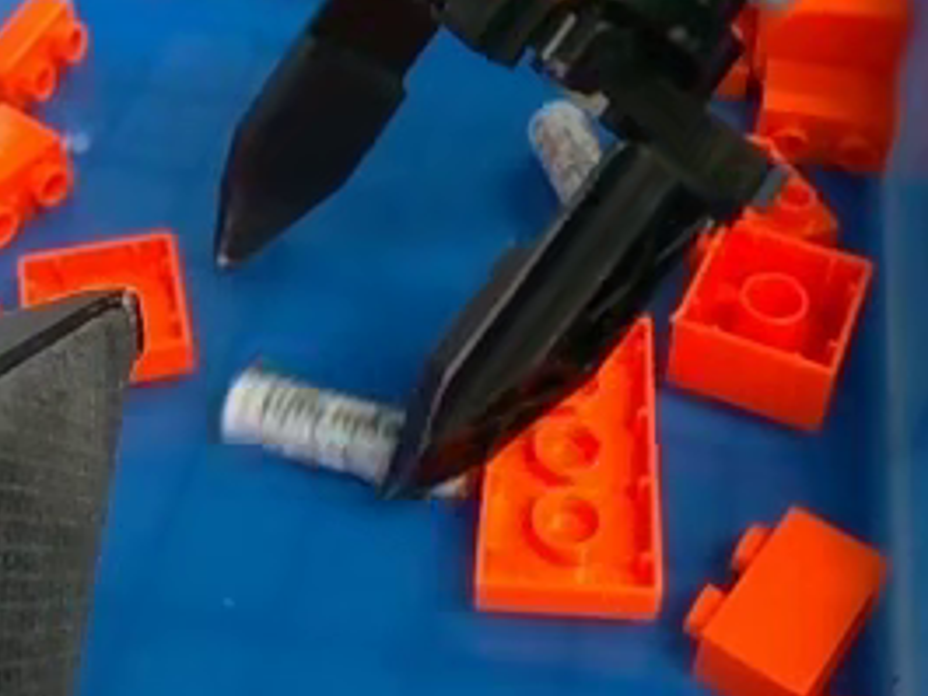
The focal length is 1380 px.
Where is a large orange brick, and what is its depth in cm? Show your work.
Position in the image: (572, 498)
Edges: (481, 472), (656, 472)
Apparent size = 656 - 481 = 175 px
Actual size ≈ 2.9 cm
Distance from the camera = focal length * actual size / apparent size = 1380 * 2.9 / 175 = 22.9 cm
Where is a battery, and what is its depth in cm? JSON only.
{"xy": [302, 421], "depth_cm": 24.5}
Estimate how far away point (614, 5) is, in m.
0.202
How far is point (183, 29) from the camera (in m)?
0.339
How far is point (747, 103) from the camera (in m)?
0.314
